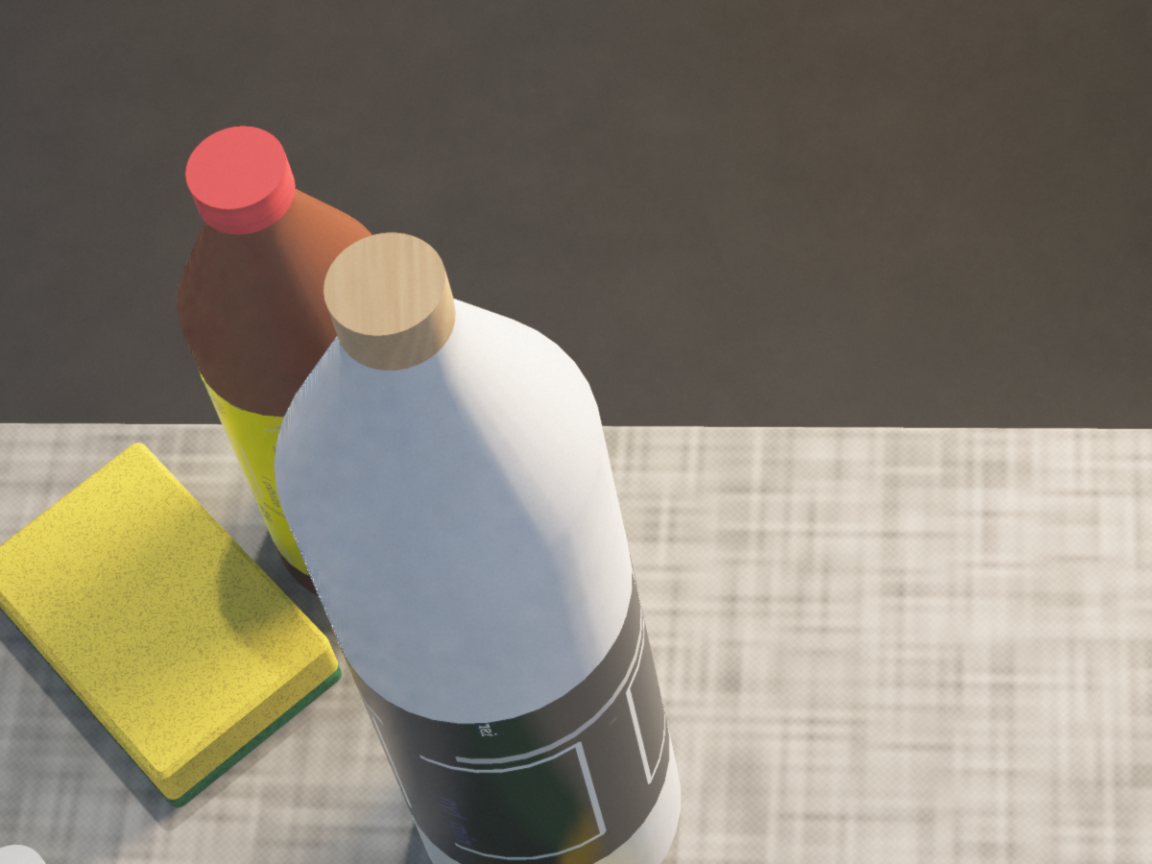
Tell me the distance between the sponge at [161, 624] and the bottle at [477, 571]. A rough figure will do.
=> 27 cm.
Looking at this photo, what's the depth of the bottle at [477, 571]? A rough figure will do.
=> 74 cm.
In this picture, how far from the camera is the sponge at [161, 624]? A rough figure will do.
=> 99 cm.
